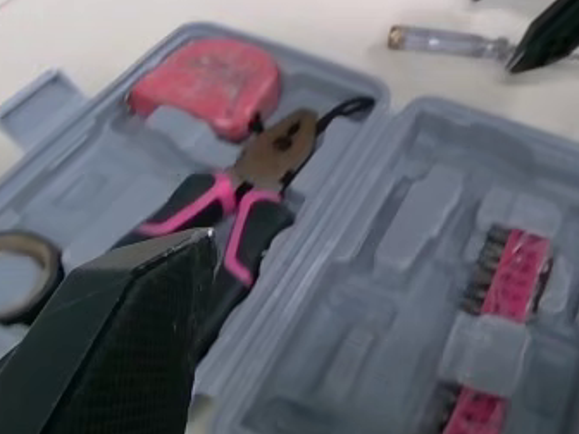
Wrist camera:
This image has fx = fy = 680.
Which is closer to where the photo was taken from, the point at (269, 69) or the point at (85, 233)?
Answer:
point at (85, 233)
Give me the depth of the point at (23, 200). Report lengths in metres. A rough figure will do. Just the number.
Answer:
0.29
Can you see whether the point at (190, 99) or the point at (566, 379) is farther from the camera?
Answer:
point at (190, 99)
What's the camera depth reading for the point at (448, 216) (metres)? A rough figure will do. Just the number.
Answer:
0.28
